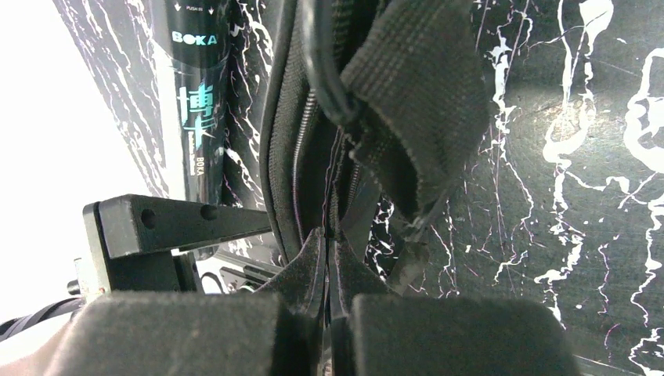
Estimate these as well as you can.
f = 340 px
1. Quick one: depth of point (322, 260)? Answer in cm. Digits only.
10.3
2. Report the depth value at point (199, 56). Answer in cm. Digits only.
30.0
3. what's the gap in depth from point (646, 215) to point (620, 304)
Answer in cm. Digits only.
3.3
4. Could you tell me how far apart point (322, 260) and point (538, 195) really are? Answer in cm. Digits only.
19.4
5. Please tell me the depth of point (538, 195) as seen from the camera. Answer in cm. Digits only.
23.1
